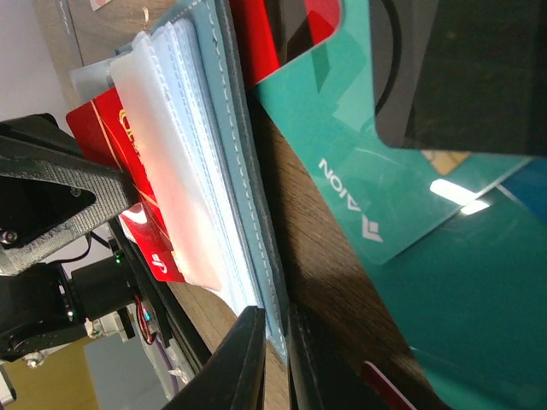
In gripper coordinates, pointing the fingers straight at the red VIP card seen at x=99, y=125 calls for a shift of 2.8 in left and 1.7 in up.
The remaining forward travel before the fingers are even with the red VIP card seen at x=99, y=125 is 2.4 in.
